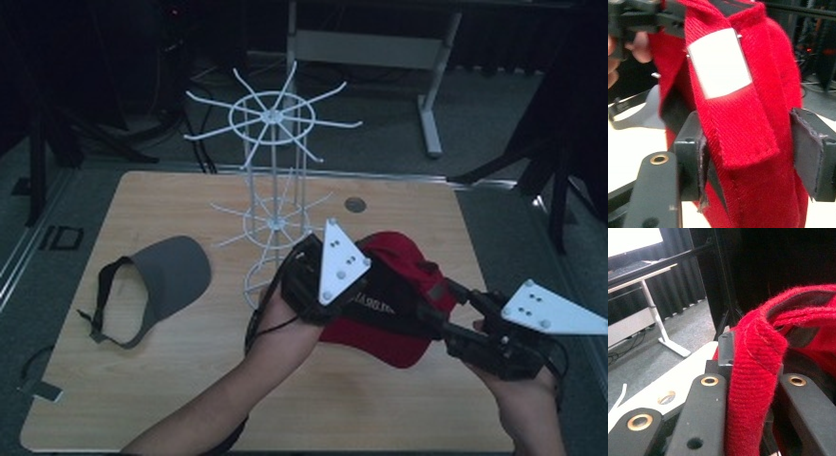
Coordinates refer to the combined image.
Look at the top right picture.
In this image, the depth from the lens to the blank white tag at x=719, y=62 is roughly 0.097m.
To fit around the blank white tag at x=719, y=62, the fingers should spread 0.023m.
